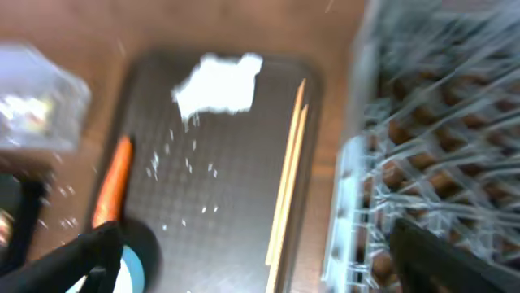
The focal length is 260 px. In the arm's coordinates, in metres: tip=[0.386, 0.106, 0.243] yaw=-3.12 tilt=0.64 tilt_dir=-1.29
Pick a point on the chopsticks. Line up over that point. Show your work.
Chopsticks: at (288, 187)
Going straight down, the gripper lands at: (294, 209)
Offset right in the picture ≈ -0.007 m
Offset up in the picture ≈ 0.027 m
Picture right, in the arm's axes = (cos(yaw), sin(yaw)) = (cos(-3.12), sin(-3.12)) = (-1.000, -0.022)
Picture up, in the arm's axes = (-sin(yaw), cos(yaw)) = (0.022, -1.000)
Move = offset right * picture right + offset up * picture up = -0.007 * (-1.000, -0.022) + 0.027 * (0.022, -1.000) = (0.008, -0.027) m
New position = tip + move = (0.386, 0.106) + (0.008, -0.027) = (0.394, 0.079) m
Length of the move = sqrt(0.008^2 + (-0.027)^2) = 0.028 m
Lined up before moving (within 0.02 m)? 0.028 >= 0.02, so no
